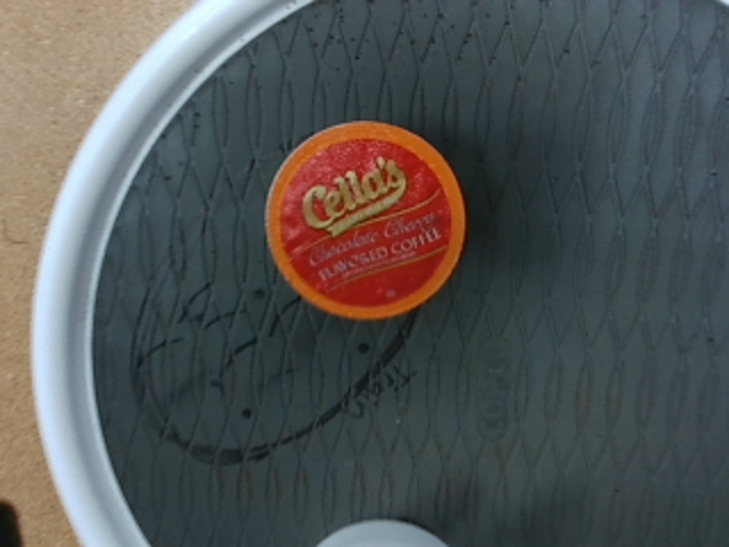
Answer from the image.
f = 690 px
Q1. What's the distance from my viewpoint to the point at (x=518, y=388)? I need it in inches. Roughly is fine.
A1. 9 in

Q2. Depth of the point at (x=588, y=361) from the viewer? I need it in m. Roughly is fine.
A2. 0.23 m

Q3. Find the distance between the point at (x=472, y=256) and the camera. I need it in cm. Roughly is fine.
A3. 22 cm

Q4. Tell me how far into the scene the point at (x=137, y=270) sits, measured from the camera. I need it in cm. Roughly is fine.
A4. 23 cm

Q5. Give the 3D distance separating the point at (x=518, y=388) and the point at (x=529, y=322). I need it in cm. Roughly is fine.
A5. 2 cm

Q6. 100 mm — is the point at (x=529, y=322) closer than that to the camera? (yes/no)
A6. no

